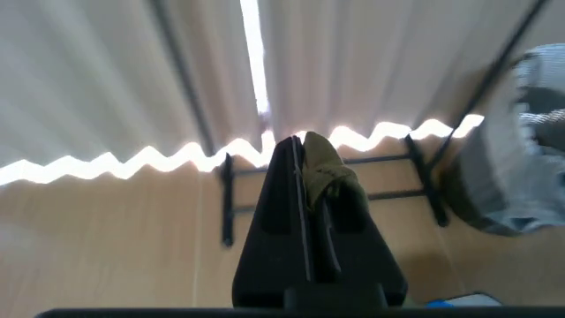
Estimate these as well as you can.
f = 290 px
is pixel column 546, row 61 further away than 50 centimetres from cam
(yes/no) Answer: Yes
How far into the scene is pixel column 422, row 74, counting from the camera? In cm, please. Roughly is fine. Answer: 97
What is the distance between the camera and pixel column 76, row 240? In cm, please. Roughly is fine. Answer: 107
Is pixel column 172, row 191 in excess of 50 centimetres from the lens? (yes/no) Answer: Yes
Depth reading at pixel column 364, row 87? In cm, please. Roughly is fine. Answer: 98
Say the depth of pixel column 320, row 89. In cm, please. Roughly is fine. Answer: 96
